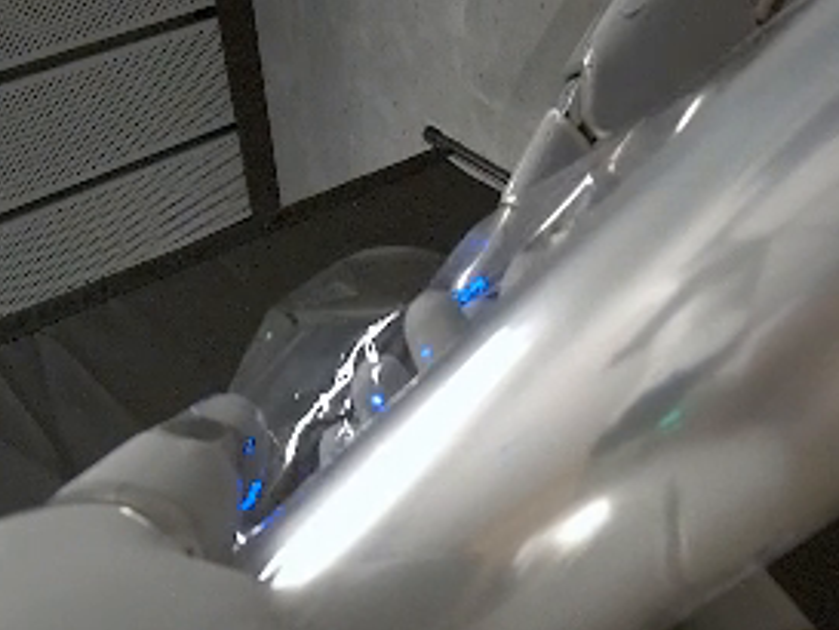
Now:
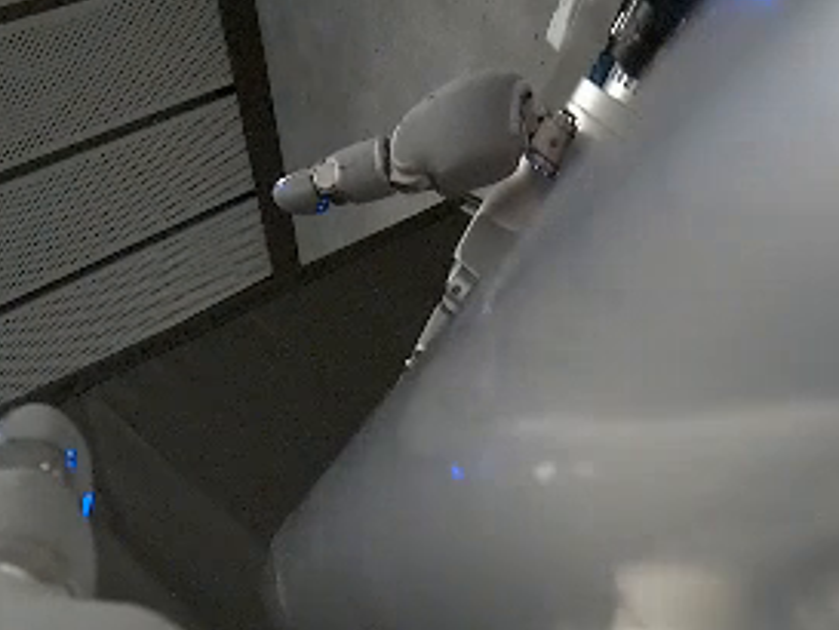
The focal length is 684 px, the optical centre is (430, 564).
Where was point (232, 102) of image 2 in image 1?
[211, 27]
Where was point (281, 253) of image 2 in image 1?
[259, 192]
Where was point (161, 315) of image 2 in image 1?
[131, 252]
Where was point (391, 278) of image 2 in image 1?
[371, 228]
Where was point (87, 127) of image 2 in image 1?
[53, 42]
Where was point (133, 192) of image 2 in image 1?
[103, 117]
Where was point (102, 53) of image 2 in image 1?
out of view
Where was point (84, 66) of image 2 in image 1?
out of view
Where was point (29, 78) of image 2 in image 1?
out of view
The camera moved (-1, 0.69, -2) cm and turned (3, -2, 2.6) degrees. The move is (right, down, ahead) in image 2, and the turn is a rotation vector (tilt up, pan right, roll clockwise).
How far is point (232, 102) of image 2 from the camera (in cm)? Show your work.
Match in image 1: (211, 27)
Lens distortion: small, but non-square pixels can throw off triangulation
Depth ≈ 137.7 cm
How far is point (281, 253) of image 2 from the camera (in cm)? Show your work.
Match in image 1: (259, 192)
Lens distortion: small, but non-square pixels can throw off triangulation
Depth ≈ 159.8 cm
